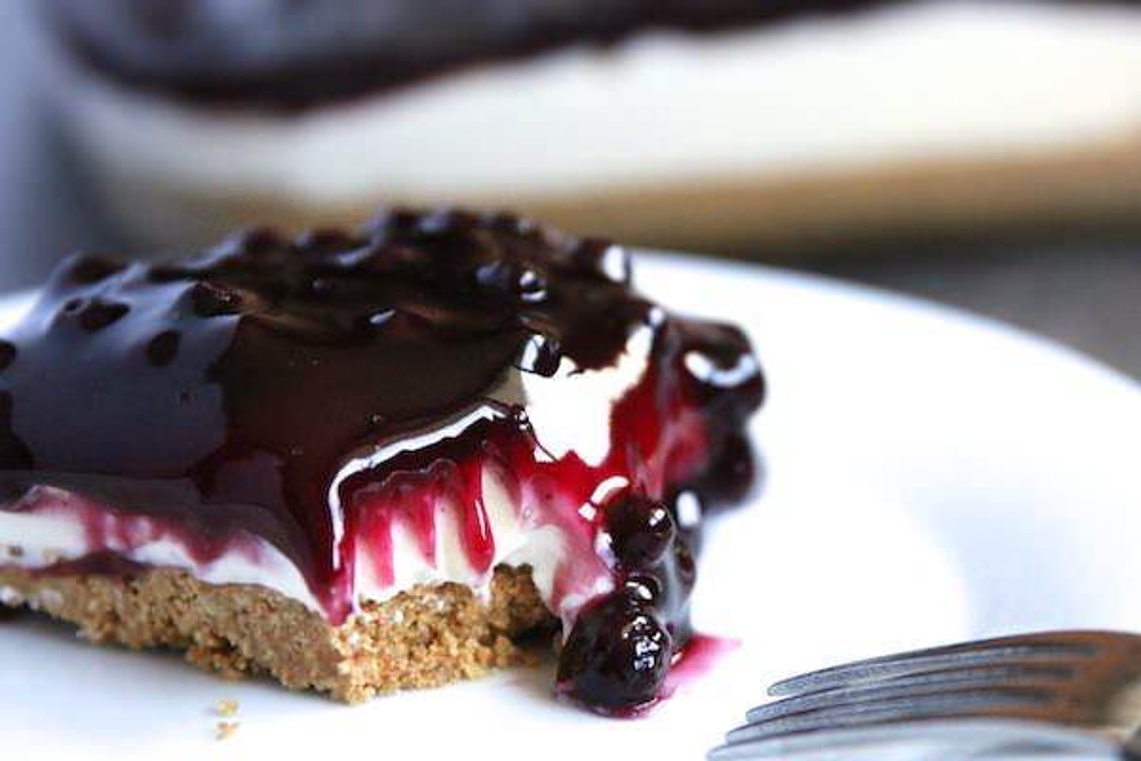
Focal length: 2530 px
**Question:** How much jaw opening does the whole blueberry at (615, 655) require, in centimeters? Number only.
**Answer:** 1.0

**Question:** Distance from the whole blueberry at (615, 655) to the fork tine at (898, 710), in centimeters? Number only.
**Answer:** 2.9

